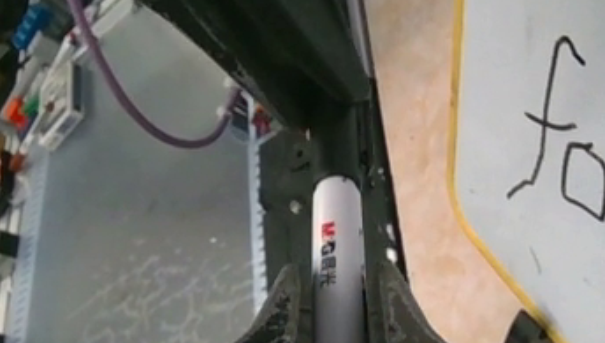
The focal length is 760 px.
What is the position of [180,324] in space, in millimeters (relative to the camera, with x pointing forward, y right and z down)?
(612, -95, 121)

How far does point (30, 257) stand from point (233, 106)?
33.7 cm

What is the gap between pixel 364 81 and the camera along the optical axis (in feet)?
0.58

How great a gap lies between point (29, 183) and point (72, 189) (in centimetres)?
11.7

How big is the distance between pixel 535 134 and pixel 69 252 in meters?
0.59

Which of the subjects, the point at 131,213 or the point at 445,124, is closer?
the point at 445,124

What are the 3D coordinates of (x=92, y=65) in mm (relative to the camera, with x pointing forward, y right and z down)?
(925, -246, -125)

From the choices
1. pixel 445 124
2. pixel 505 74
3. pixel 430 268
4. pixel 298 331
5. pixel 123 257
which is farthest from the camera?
pixel 123 257

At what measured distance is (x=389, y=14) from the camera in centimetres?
56.8

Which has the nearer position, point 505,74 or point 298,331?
point 298,331

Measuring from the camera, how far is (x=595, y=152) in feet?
0.91

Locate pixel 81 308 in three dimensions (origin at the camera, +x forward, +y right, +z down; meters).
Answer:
(0.738, -0.206, 0.130)

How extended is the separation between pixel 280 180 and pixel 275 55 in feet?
1.39

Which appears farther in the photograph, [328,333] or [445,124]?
[445,124]

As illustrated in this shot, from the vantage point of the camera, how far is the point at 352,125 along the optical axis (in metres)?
0.17

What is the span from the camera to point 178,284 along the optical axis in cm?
63.5

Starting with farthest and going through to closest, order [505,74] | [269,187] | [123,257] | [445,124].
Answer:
1. [123,257]
2. [269,187]
3. [445,124]
4. [505,74]

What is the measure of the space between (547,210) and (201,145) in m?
0.38

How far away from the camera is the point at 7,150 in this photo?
3.261 ft

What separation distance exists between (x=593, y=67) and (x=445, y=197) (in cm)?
21.0

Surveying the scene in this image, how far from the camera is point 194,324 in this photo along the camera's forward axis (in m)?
0.60

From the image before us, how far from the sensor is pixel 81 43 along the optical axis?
95.8 cm

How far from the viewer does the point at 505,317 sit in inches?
15.92
